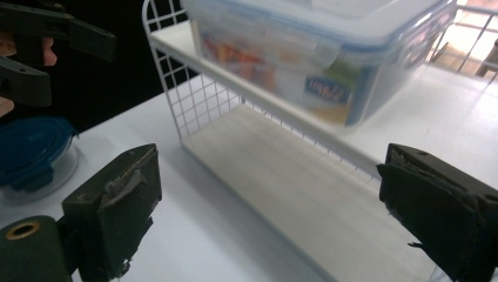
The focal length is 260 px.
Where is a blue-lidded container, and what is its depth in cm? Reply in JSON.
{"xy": [28, 153], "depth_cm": 37.4}
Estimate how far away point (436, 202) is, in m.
0.070
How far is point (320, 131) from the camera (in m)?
0.184
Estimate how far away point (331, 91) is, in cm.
16.1
